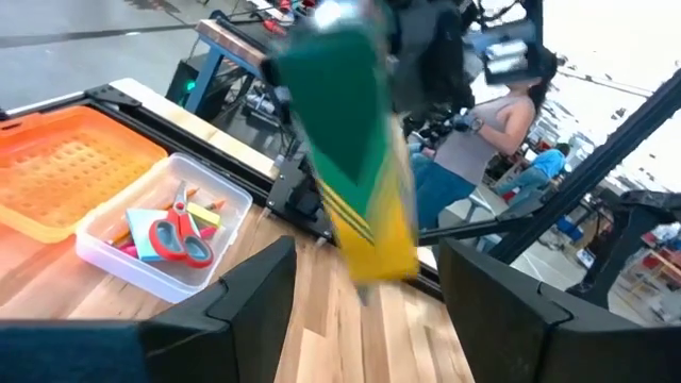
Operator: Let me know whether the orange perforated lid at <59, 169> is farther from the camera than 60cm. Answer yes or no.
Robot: No
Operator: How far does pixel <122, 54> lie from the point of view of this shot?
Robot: Around 271cm
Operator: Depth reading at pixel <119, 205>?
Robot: Around 39cm
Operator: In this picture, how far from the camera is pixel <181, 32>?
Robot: Around 385cm
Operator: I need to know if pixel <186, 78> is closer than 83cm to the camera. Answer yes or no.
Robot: No
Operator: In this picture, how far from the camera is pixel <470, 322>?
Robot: Around 9cm
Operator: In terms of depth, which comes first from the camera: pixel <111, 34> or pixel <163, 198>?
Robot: Pixel <163, 198>
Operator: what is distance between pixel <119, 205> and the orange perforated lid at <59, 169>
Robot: Around 9cm
